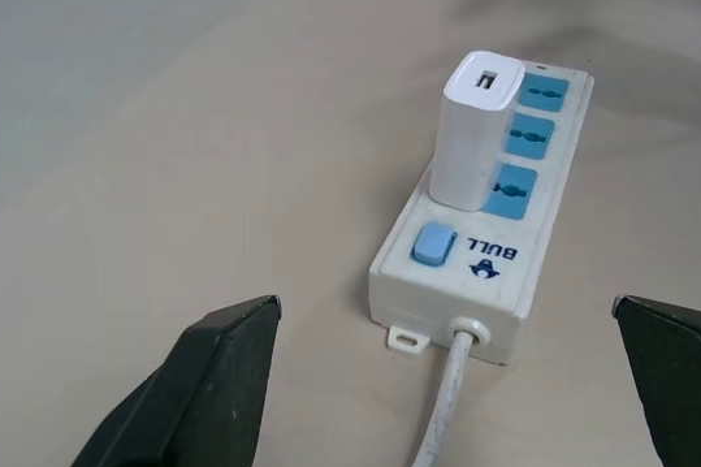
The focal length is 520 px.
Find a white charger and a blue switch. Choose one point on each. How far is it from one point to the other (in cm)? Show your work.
White charger: pixel (481, 90), depth ≈ 17.3 cm
Blue switch: pixel (432, 246), depth ≈ 18.1 cm
Offset across the image ≈ 5.5 cm
Depth offset = 18.1 - 17.3 = 0.8 cm
Total distance = √(offset across the image² + depth offset²) = √(5.5² + 0.8²) = 5.6 cm
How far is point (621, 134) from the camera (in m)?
0.272
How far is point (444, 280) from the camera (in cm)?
17.7
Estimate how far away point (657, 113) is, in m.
0.285
